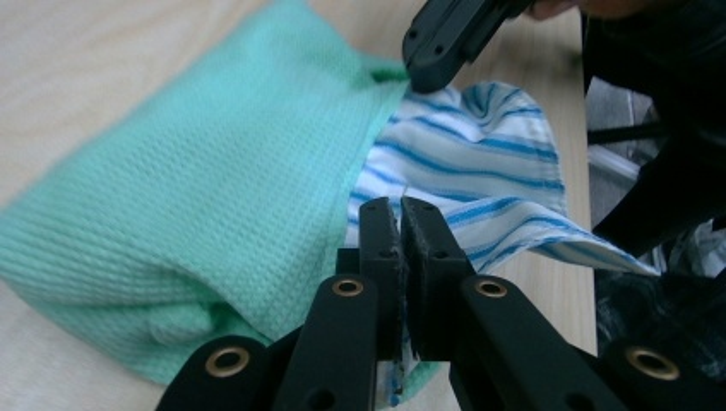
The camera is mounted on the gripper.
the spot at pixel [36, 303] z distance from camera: 0.102 m.
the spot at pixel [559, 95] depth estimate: 0.255 m.
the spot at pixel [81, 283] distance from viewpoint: 0.098 m.
